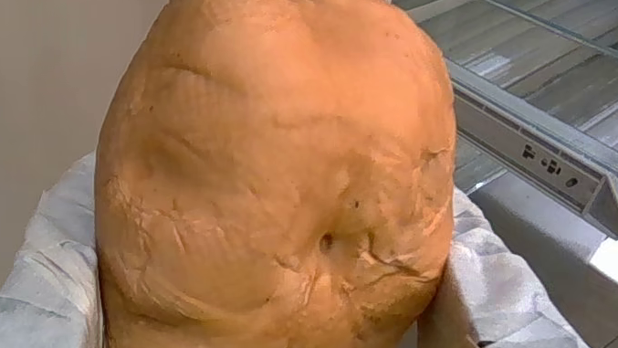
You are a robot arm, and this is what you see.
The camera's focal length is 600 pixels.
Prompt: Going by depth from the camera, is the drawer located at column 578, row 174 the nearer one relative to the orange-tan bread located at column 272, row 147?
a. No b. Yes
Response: a.

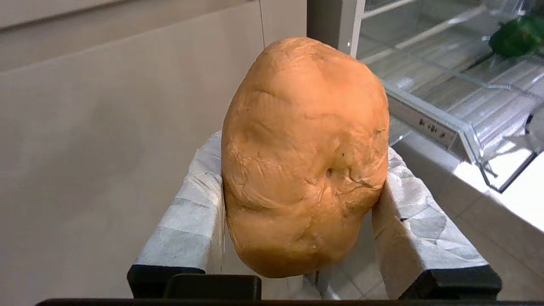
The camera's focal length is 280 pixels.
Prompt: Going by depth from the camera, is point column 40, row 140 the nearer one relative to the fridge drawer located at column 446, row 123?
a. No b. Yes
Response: b.

